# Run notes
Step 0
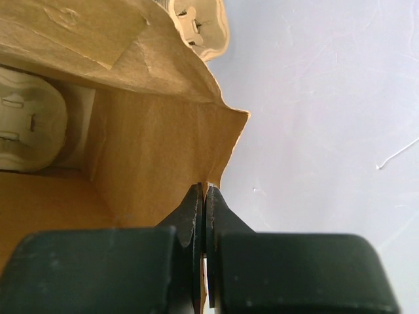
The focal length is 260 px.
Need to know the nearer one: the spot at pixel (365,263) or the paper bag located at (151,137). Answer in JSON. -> {"value": "spot at pixel (365,263)"}
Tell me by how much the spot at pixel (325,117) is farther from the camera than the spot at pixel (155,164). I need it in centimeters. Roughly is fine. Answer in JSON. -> {"value_cm": 15}
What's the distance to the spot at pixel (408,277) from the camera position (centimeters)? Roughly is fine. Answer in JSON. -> {"value_cm": 27}
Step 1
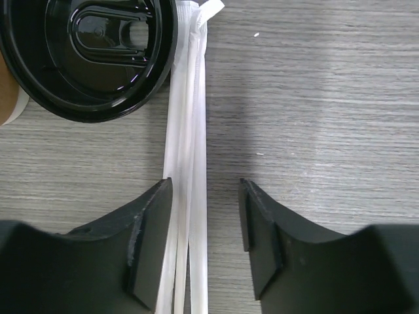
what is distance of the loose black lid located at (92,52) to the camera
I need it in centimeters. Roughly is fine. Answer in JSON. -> {"value_cm": 14}
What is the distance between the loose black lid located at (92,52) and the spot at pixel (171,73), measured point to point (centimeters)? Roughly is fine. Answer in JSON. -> {"value_cm": 4}
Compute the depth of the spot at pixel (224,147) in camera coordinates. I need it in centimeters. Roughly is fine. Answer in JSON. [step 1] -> {"value_cm": 15}
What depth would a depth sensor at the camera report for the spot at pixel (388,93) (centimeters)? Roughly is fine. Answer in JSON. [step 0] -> {"value_cm": 29}
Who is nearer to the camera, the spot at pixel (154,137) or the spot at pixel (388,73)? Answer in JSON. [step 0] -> {"value": "spot at pixel (154,137)"}
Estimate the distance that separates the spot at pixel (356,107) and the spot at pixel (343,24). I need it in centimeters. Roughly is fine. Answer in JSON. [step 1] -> {"value_cm": 4}
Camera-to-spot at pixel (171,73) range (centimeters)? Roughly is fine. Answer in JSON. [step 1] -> {"value_cm": 14}
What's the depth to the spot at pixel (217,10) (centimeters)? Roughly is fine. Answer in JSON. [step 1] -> {"value_cm": 13}
